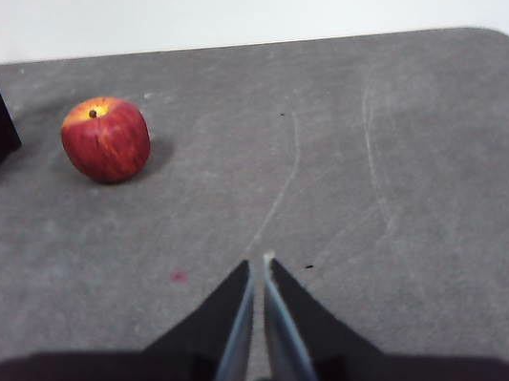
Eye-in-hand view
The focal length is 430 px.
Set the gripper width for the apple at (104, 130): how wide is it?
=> 7.1 cm
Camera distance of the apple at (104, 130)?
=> 35.8 cm
